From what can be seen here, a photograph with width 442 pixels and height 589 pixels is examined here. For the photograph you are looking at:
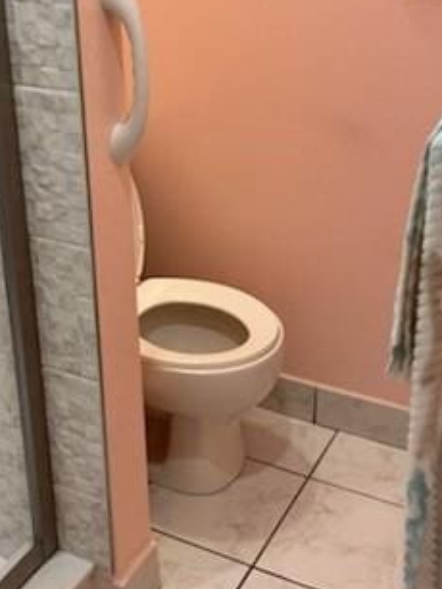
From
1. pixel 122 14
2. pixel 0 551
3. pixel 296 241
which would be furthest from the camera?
pixel 296 241

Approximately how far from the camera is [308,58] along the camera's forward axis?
77.1 inches

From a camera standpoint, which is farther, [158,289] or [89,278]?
[158,289]

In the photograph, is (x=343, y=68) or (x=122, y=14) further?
(x=343, y=68)

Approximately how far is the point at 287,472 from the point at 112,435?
0.67 m

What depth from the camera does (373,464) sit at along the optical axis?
2234 mm

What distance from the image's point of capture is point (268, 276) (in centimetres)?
225

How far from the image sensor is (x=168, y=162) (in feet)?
7.30

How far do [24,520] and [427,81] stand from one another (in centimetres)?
113

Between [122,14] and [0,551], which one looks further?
[0,551]

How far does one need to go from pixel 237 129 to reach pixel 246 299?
14.8 inches

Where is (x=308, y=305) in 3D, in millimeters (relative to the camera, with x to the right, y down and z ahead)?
(201, 23, 2239)

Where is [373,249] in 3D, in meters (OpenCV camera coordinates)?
(0.33, -0.10, 2.09)

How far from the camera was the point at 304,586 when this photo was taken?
1.92 metres

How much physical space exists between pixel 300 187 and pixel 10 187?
32.1 inches

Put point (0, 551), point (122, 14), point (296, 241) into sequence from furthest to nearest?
point (296, 241) > point (0, 551) > point (122, 14)

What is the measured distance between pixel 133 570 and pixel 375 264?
81 cm

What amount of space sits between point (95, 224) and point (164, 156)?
789mm

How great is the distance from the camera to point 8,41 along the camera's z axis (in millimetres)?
1371

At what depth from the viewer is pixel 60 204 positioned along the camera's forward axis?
4.81 feet

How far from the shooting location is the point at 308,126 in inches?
79.7

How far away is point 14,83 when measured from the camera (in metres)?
1.40

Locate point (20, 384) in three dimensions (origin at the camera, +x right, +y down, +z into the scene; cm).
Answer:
(-34, 15, 164)
